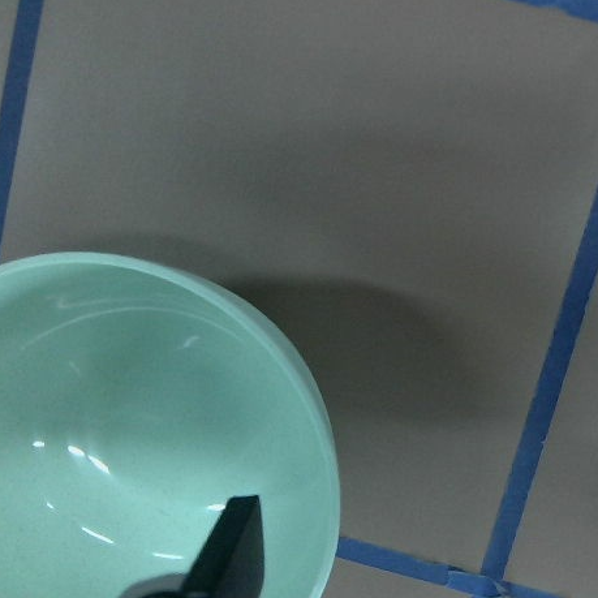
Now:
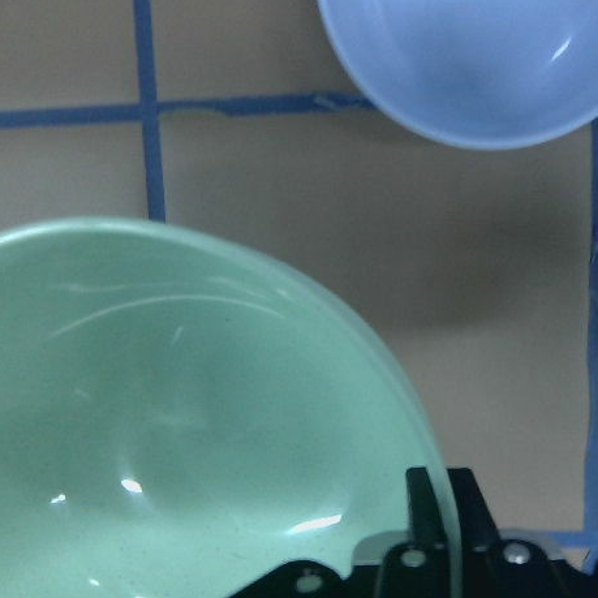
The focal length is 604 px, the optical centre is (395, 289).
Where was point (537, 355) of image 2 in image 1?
out of view
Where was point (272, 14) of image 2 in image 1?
out of view
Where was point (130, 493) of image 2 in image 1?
out of view
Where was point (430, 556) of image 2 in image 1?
on the gripper
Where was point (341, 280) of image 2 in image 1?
out of view
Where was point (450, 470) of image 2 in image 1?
on the gripper
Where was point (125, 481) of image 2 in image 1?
out of view
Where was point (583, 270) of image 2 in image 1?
out of view
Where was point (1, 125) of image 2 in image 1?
out of view
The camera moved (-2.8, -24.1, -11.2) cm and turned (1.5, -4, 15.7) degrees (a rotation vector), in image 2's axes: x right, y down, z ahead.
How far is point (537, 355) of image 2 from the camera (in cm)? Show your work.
Match in image 1: out of view, so can't triangulate
Depth by eye ≈ 32.3 cm
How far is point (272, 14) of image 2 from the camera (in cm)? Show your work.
Match in image 1: out of view, so can't triangulate
Depth by eye ≈ 31.4 cm
